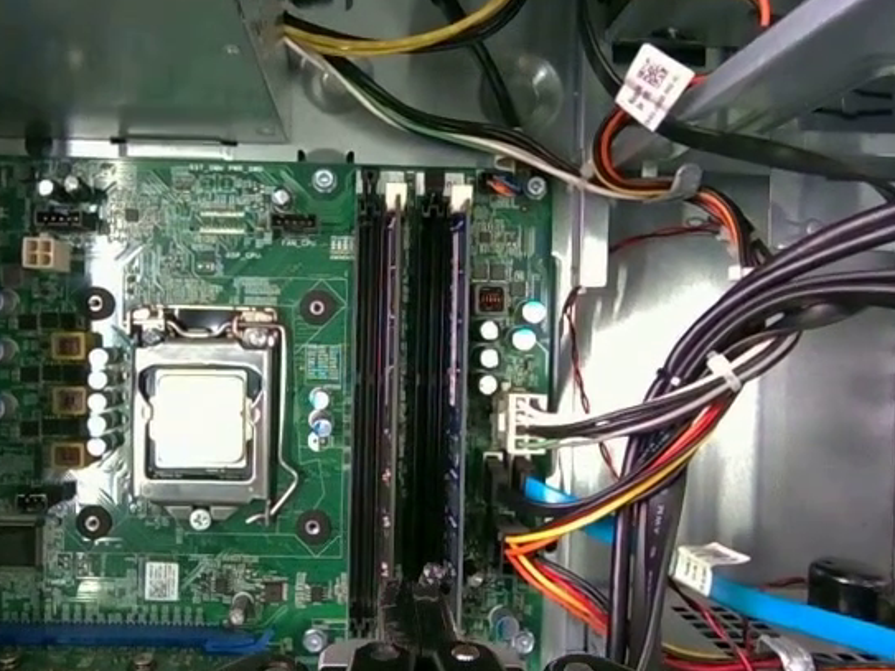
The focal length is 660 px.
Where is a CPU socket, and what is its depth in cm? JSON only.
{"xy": [203, 383], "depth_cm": 21.8}
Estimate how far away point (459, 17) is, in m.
0.232
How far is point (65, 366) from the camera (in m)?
0.221
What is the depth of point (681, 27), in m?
0.219
